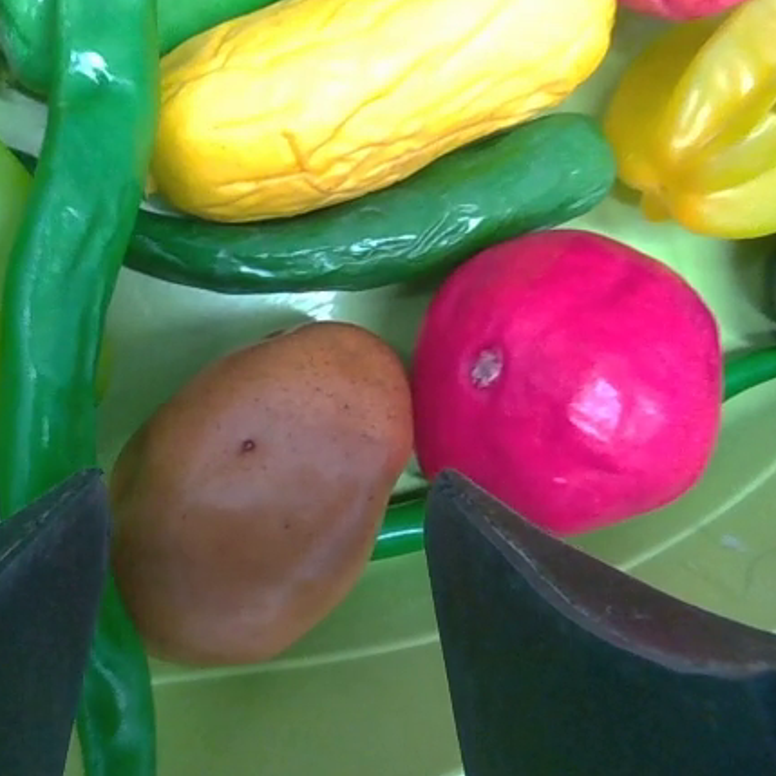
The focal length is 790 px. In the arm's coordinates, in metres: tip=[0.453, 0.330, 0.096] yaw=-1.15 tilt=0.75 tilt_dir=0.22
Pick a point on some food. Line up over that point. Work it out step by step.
Food: at (259, 465)
Going straight down, the gripper lands at: (256, 470)
Offset right in the image ≈ 0.000 m
Offset up in the image ≈ 0.001 m
Image right, in the arm's axes = (cos(yaw), sin(yaw)) = (cos(-1.15), sin(-1.15)) = (0.408, -0.913)
Image up, in the arm's axes = (-sin(yaw), cos(yaw)) = (0.913, 0.408)
Move = offset right × image right + offset up × image up = 0.000 × (0.408, -0.913) + 0.001 × (0.913, 0.408) = (0.001, 0.000) m
Goal = tip + move = (0.453, 0.330) + (0.001, 0.000) = (0.454, 0.330) m
Distance to move = √(0.001² + 0.000²) = 0.001 m
Lined up already (within 0.02 m)? 0.001 < 0.02, so yes
